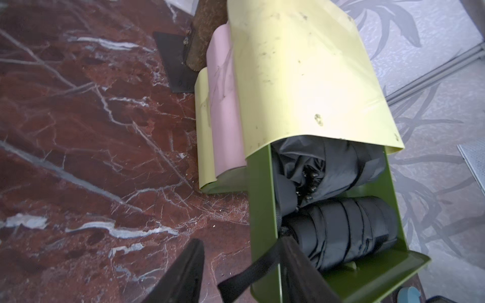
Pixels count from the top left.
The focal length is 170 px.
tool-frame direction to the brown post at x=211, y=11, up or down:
Up.
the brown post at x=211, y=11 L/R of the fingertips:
Left.
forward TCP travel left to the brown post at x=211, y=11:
27.0 cm.
